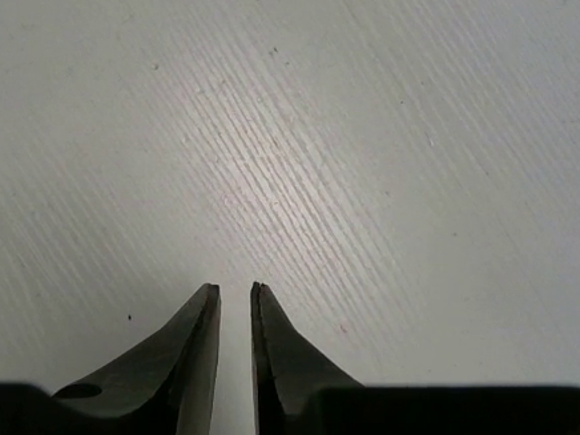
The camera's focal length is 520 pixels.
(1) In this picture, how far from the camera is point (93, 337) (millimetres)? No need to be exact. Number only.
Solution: 214
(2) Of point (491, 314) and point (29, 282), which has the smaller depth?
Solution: point (29, 282)
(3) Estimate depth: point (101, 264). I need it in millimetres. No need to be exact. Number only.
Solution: 218
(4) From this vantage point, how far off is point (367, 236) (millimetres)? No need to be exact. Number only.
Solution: 238
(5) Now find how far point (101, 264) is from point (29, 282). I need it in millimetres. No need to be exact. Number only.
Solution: 31
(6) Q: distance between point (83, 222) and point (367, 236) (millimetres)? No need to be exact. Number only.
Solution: 125
